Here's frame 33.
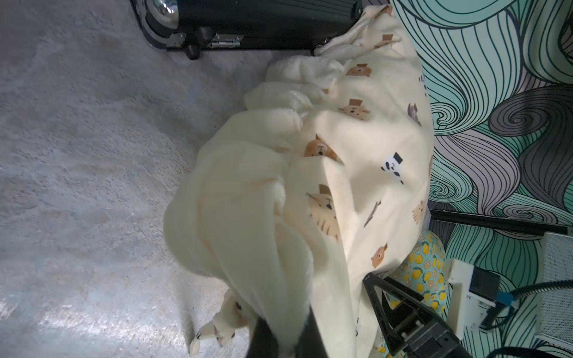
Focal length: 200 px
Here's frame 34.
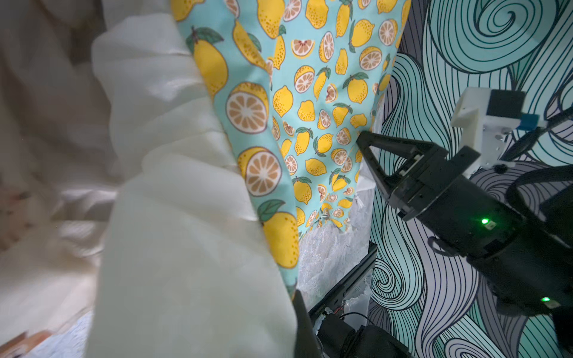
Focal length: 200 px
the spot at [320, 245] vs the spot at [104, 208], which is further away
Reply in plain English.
The spot at [320, 245] is the farther one.
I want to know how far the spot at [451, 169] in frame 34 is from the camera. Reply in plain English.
It's about 17.3cm away.
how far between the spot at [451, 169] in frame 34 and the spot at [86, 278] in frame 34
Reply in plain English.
Best guess: 27.7cm.
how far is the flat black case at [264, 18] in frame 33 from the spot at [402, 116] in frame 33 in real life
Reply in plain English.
Just about 16.9cm.
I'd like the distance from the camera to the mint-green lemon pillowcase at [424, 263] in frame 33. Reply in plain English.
The depth is 44.4cm.
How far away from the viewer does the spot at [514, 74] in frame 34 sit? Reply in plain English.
Depth: 36.4cm.
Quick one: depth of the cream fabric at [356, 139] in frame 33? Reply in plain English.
About 17.4cm from the camera.
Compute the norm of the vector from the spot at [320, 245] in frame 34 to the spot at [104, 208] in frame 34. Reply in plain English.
Roughly 31.4cm in a straight line.
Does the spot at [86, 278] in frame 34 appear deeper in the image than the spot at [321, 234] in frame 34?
no
